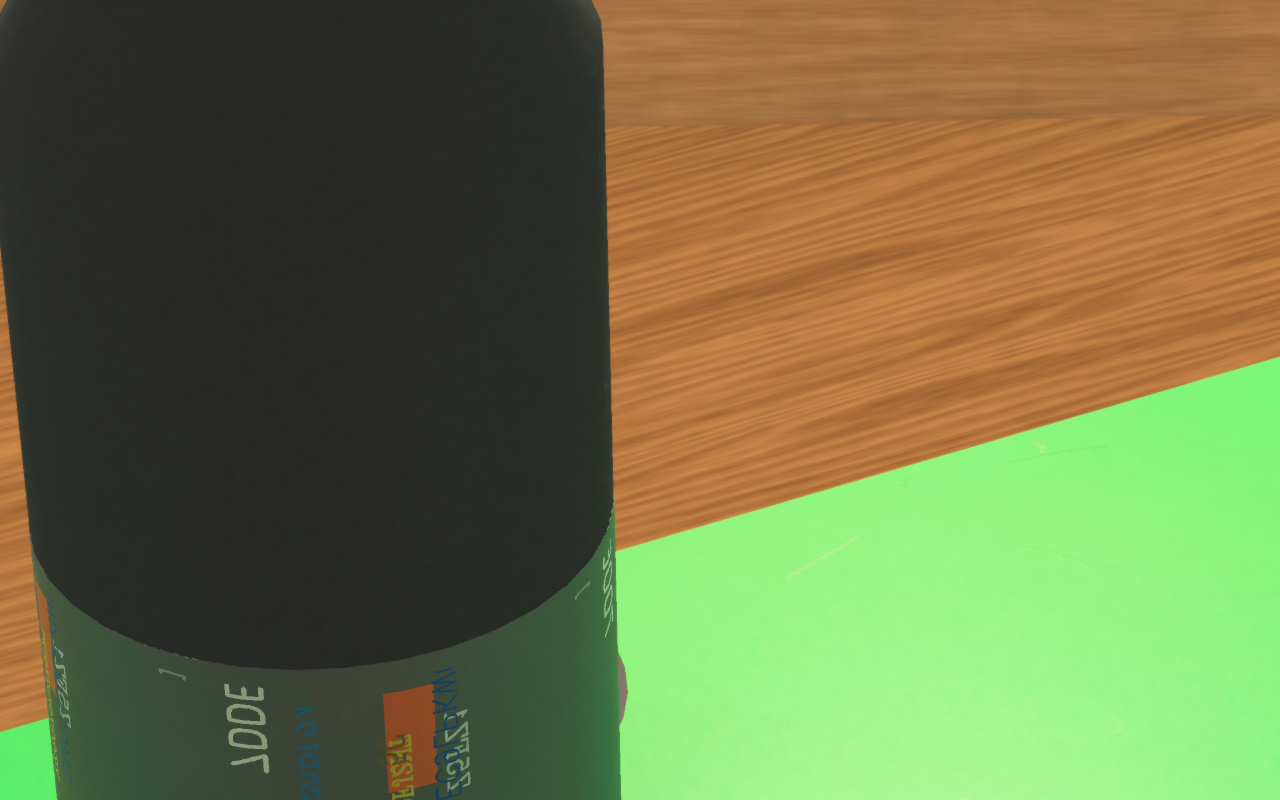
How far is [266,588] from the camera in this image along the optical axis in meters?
0.658

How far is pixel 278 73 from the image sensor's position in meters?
0.623

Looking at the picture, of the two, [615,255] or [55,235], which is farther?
[615,255]

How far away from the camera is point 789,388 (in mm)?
2705

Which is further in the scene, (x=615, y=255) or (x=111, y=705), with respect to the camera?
(x=615, y=255)

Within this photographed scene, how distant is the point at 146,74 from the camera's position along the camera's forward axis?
62.6 centimetres

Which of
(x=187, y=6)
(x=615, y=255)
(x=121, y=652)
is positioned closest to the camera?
(x=187, y=6)

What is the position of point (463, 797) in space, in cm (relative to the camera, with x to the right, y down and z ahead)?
(-2.6, 5.8, 68.4)

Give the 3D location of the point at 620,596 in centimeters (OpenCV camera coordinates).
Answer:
(-0.4, 4.0, 95.2)

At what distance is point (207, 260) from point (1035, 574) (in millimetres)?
358

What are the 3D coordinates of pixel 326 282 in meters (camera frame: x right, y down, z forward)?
(-0.042, -0.016, 0.631)

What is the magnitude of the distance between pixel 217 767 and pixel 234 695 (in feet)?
0.046

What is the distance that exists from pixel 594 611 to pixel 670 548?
273mm

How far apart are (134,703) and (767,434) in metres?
1.990

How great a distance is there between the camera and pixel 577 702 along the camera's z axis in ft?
2.283

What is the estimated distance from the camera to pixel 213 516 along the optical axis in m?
0.653

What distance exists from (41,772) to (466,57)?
0.311 meters

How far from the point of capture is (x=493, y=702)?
0.679 metres

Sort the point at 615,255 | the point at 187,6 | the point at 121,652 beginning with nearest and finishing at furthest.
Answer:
1. the point at 187,6
2. the point at 121,652
3. the point at 615,255

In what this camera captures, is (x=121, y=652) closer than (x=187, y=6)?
No

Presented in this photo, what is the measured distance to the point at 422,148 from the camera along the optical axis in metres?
0.628

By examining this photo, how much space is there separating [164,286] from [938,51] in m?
2.334

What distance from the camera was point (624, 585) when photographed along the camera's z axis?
3.133 feet
